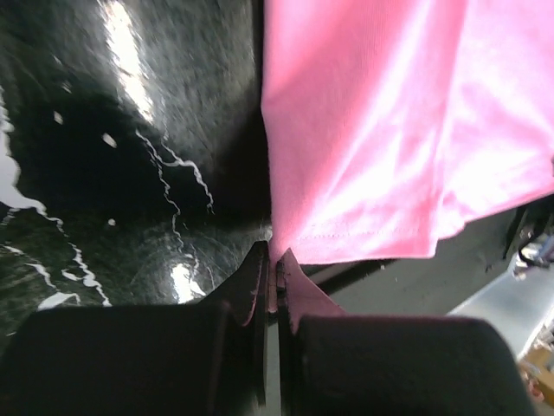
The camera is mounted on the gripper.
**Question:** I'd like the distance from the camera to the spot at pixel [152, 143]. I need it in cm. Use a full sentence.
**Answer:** The spot at pixel [152, 143] is at a depth of 11.7 cm.

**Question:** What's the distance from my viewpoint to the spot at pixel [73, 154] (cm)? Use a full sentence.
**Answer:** The camera's distance to the spot at pixel [73, 154] comes out to 10.5 cm.

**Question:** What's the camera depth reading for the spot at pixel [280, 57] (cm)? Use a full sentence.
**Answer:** From where the picture was taken, the spot at pixel [280, 57] is about 12.3 cm away.

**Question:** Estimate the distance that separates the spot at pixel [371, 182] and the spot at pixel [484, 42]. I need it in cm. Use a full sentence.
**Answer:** The spot at pixel [371, 182] and the spot at pixel [484, 42] are 9.4 cm apart.

